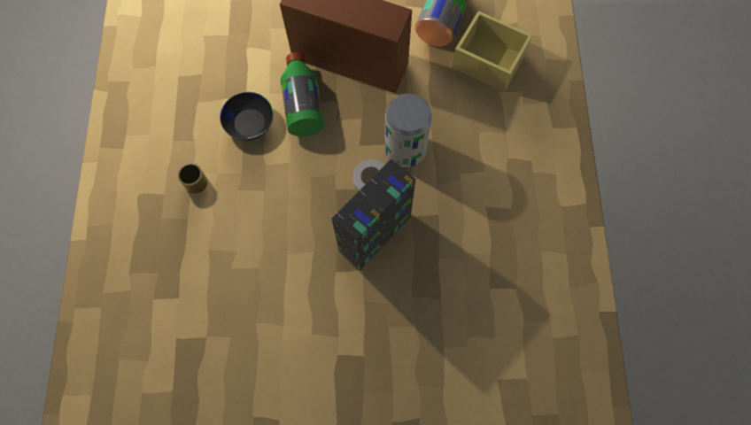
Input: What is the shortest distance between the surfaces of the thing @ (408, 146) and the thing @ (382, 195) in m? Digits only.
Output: 0.055
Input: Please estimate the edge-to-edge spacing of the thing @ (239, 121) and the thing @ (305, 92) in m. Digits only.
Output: 0.018
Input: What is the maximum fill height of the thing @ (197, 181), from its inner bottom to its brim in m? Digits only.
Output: 0.031
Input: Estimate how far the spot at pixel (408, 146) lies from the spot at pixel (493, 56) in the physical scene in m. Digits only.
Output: 0.262
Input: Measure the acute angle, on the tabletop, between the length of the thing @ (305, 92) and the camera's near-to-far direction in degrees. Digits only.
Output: 9
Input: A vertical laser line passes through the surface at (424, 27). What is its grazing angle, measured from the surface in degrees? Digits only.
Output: 1
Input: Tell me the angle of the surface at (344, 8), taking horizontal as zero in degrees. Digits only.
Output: 0
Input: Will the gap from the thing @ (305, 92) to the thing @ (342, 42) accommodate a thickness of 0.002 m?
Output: yes
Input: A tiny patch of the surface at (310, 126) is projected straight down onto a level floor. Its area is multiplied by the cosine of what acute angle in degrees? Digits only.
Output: 90
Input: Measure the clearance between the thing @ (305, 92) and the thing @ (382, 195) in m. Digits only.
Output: 0.153
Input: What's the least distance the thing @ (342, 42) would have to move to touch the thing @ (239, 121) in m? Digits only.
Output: 0.094
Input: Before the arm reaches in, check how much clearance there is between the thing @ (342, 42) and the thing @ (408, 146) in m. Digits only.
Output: 0.070
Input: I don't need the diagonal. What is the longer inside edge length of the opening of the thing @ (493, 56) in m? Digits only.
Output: 0.087
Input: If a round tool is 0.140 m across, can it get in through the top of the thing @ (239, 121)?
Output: no
